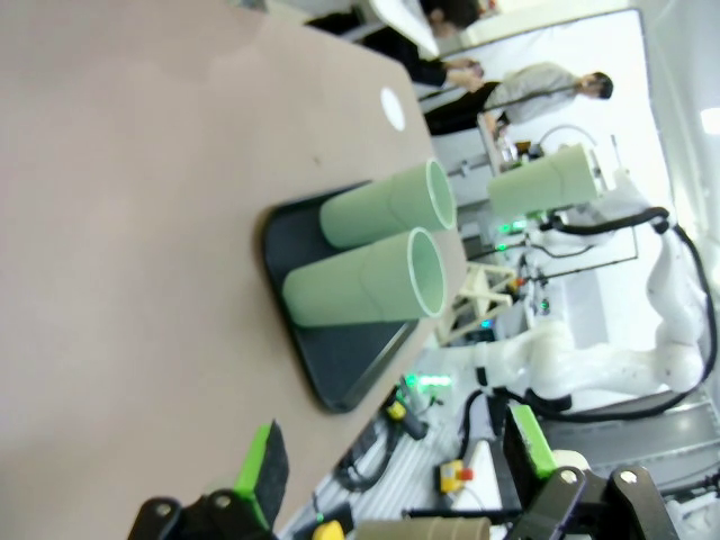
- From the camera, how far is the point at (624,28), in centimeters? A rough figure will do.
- 210 centimeters
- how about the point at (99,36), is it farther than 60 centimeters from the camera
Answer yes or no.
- no
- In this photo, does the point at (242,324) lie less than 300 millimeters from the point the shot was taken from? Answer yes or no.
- no
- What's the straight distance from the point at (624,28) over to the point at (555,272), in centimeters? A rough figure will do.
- 193 centimeters
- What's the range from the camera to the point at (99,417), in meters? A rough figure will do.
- 0.24 meters
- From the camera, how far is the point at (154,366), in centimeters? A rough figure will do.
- 30 centimeters
